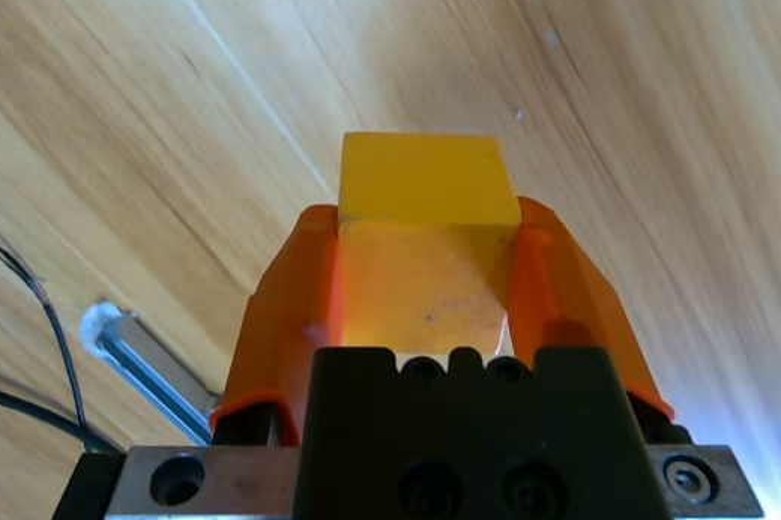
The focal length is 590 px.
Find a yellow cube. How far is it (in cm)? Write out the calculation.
Location: (430, 212)
Opposite edges: (340, 240), (511, 246)
Apparent size = sqrt((511 - 340)**2 + (246 - 240)**2) = 171 px
True size ~ 3.6 cm
Distance from the camera = focal length * true size / apparent size = 590 * 3.6 / 171 = 12.4 cm
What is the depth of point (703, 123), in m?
0.22
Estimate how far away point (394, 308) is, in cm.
13.5
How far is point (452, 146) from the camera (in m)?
0.14
